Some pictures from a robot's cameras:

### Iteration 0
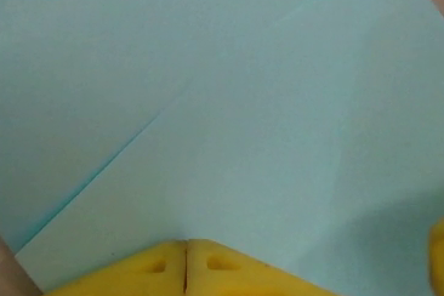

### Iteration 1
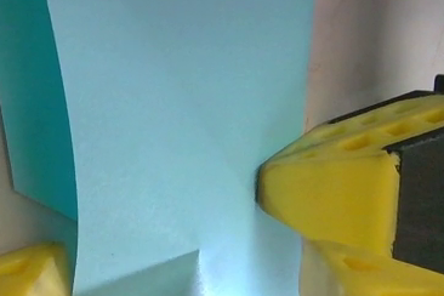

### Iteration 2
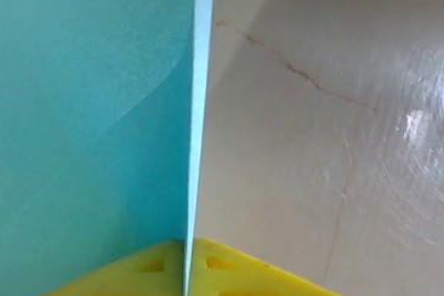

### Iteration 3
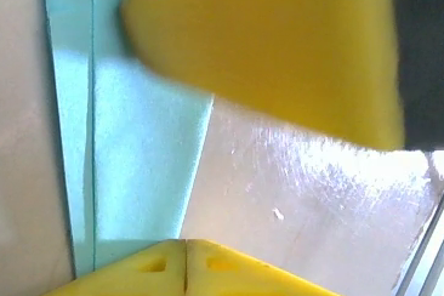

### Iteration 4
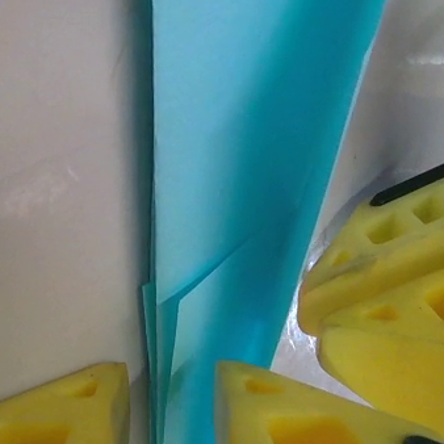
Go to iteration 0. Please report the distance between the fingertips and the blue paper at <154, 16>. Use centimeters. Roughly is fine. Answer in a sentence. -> The blue paper at <154, 16> lies roughly 5 centimeters from the fingertips.
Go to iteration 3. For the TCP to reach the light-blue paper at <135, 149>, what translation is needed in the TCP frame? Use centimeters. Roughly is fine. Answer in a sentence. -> The end effector reaches the light-blue paper at <135, 149> with its fingertips after moving 1 centimeter to the left, 3 centimeters up and 0 centimeters forward.
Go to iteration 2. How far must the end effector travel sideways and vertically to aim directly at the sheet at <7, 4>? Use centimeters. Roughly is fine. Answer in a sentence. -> Lining the jaws up with the sheet at <7, 4> requires a translation of 4 centimeters to the left and 5 centimeters up.
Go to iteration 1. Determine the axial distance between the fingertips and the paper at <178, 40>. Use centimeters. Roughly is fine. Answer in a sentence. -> The forward distance from the fingertips along the tool axis to the paper at <178, 40> is 3 centimeters.
